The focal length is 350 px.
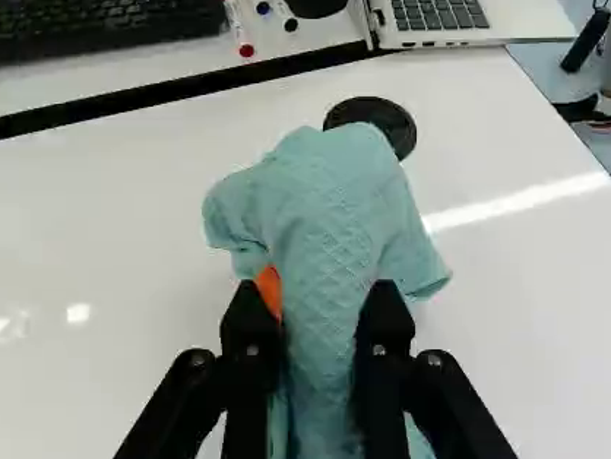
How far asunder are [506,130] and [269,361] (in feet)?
1.064

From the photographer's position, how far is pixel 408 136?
12.93 inches

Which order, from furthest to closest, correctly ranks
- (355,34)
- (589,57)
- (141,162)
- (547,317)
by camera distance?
1. (589,57)
2. (355,34)
3. (141,162)
4. (547,317)

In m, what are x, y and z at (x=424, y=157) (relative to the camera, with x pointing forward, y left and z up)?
(0.320, -0.111, 0.068)

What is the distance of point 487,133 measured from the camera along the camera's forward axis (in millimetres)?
330

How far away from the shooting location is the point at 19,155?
0.331 meters

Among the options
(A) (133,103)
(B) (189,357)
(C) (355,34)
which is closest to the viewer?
(B) (189,357)

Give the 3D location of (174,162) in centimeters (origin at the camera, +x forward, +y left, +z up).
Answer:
(32.4, 12.2, 6.3)

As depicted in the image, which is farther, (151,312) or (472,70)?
(472,70)

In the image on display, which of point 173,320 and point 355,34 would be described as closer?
point 173,320

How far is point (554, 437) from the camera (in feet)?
0.744

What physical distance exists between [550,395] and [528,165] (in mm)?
191

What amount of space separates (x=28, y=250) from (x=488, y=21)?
1.665 ft

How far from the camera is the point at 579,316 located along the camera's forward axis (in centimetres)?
25.8

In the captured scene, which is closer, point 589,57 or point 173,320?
point 173,320

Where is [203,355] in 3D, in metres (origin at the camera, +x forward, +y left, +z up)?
(0.131, 0.037, -0.046)

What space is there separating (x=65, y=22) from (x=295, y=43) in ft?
0.810

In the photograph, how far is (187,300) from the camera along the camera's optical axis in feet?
0.888

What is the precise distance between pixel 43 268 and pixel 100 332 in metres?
0.077

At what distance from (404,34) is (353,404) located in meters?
0.375

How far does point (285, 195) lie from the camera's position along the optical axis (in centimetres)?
12.7

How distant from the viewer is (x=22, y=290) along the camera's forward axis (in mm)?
276

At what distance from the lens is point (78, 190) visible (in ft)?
1.027
